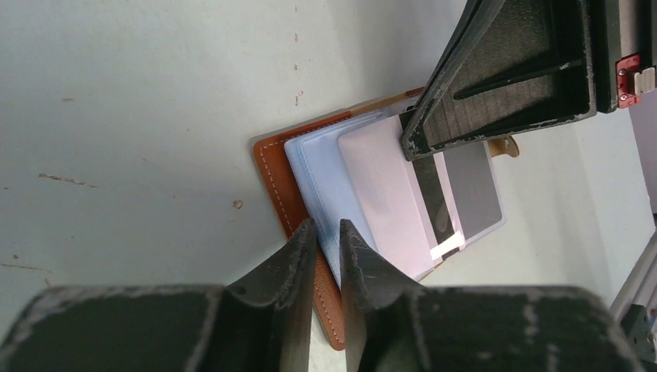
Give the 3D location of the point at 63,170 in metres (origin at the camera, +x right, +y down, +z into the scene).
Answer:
(-0.088, -0.005, 0.109)

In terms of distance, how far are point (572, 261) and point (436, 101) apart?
0.25 metres

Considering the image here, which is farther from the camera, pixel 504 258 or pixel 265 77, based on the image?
pixel 504 258

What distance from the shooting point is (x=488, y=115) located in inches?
6.23

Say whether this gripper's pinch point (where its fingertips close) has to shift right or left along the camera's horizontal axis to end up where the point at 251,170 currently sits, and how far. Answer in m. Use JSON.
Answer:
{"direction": "left", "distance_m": 0.033}

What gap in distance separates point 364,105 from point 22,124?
0.14 meters

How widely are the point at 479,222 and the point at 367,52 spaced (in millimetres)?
125

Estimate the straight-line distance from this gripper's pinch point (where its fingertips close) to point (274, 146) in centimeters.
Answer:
4.3

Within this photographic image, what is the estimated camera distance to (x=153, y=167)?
12.4cm

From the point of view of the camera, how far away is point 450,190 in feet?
0.64

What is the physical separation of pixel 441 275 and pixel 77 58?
207 mm

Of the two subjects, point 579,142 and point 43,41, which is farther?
point 579,142

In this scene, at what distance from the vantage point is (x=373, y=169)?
0.17m

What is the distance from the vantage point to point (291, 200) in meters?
0.15

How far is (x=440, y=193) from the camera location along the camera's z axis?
19.2 centimetres

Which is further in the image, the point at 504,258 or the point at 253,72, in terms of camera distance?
the point at 504,258

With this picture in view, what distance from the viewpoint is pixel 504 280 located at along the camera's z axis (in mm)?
244

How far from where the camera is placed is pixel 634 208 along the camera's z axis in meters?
0.41

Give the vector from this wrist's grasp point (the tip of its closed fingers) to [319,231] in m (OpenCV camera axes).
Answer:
(-0.003, 0.003, 0.007)

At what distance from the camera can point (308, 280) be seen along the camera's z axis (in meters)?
0.10

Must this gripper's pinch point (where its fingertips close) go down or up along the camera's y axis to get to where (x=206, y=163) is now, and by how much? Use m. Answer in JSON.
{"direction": "up", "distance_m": 0.027}

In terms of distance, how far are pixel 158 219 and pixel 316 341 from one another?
89 mm

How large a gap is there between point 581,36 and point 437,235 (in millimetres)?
112

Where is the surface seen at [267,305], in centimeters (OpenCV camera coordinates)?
(-0.8, 1.5, 4.2)

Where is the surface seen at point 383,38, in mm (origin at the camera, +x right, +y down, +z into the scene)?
(31, -87, 195)

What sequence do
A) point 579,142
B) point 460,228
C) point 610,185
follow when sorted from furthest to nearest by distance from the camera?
point 610,185, point 579,142, point 460,228

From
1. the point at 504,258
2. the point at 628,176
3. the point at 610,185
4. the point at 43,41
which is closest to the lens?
the point at 43,41
